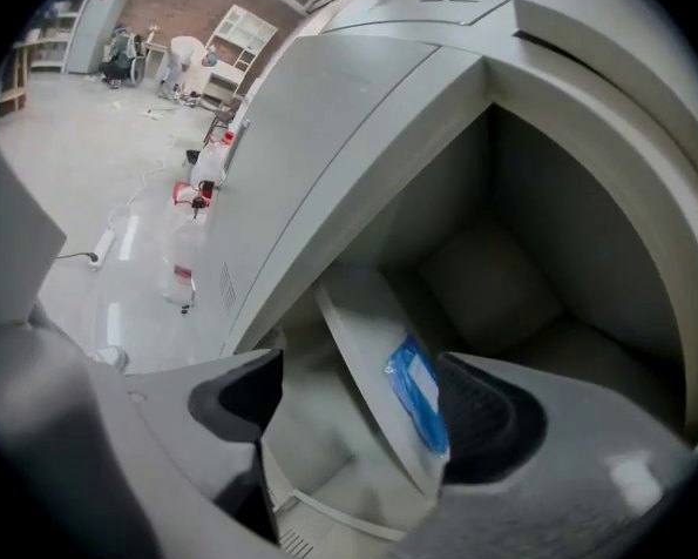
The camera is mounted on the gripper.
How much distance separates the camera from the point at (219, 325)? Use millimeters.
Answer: About 288mm
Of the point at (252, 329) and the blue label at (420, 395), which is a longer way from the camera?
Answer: The point at (252, 329)
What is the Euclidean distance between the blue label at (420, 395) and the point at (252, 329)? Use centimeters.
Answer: About 20.3cm
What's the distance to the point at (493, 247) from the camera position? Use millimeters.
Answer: About 357mm
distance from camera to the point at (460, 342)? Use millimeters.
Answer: About 381mm
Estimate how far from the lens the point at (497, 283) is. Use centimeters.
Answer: About 35.3cm
